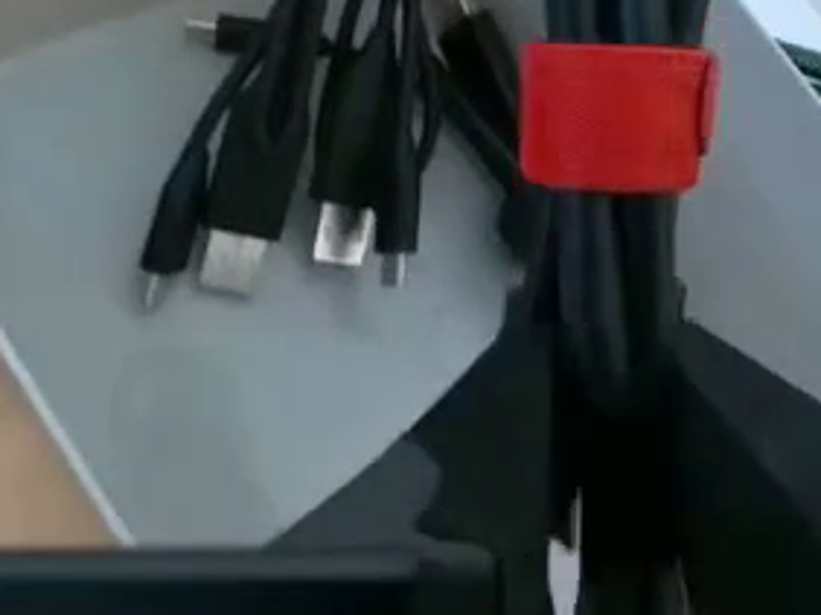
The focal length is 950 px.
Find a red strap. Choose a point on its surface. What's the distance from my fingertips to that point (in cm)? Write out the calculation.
Where the fingertips would meet: pixel (613, 368), depth ~ 11.0 cm
Red strap: pixel (612, 118), depth ~ 8.4 cm
Ahead = object depth - fingertip depth = 8.4 - 11.0 = -2.6 cm
Right of the fingertips ~ -0.2 cm
Down from the fingertips ~ -2.7 cm
Total distance = sqrt(ahead**2 + right**2 + down**2) = sqrt((-2.6)**2 + (-0.2)**2 + (-2.7)**2) = 3.8 cm
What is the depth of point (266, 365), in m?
0.193
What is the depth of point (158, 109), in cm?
20.5
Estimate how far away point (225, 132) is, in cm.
18.1
